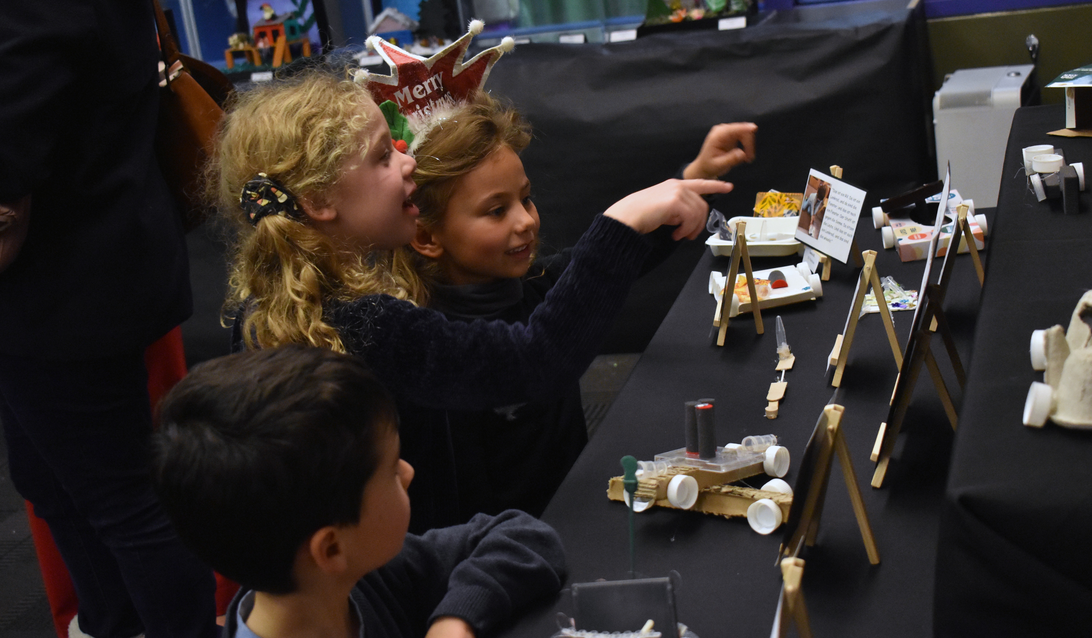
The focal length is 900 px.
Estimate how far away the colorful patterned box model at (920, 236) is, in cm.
191.7
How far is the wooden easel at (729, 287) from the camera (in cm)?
168.1
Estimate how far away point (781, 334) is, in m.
1.558
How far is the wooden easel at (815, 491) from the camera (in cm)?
96.4
